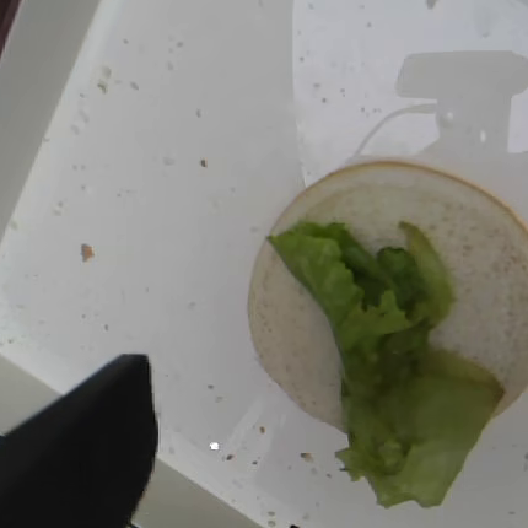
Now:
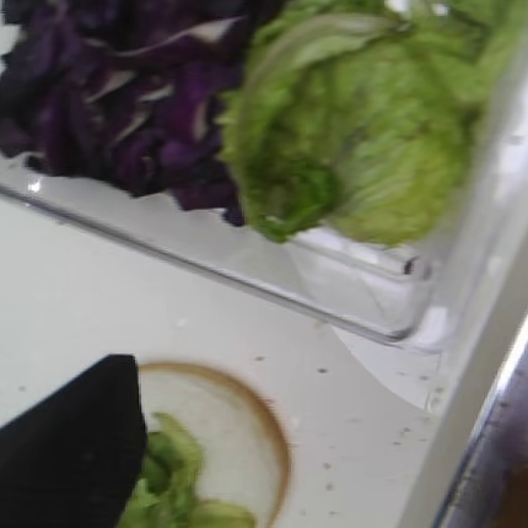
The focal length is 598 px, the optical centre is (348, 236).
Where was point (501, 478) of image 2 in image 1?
out of view
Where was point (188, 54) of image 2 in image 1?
out of view
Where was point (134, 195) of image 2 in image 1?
out of view
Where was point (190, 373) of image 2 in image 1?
[462, 182]
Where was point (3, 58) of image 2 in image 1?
out of view
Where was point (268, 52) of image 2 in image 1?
out of view
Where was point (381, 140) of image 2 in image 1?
out of view
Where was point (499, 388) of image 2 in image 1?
out of view
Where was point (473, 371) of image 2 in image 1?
out of view
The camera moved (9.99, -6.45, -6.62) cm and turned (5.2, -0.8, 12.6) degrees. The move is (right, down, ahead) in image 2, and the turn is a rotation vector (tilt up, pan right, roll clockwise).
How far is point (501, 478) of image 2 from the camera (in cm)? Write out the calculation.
In image 1: out of view, so can't triangulate
Depth ≈ 24.8 cm
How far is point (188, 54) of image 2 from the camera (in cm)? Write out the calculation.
In image 1: out of view, so can't triangulate
Depth ≈ 20.3 cm
